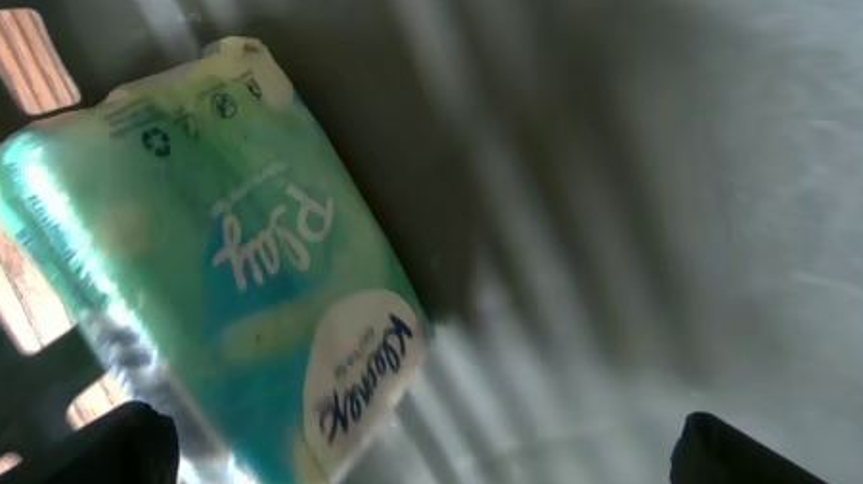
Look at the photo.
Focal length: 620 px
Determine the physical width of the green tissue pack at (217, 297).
72 millimetres, roughly.

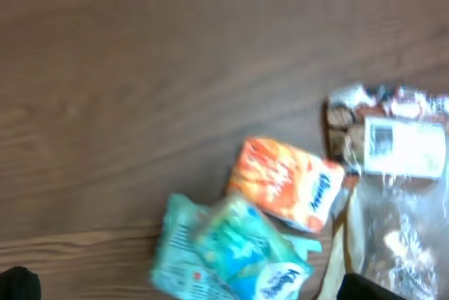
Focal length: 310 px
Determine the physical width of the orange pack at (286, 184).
53 millimetres, roughly.

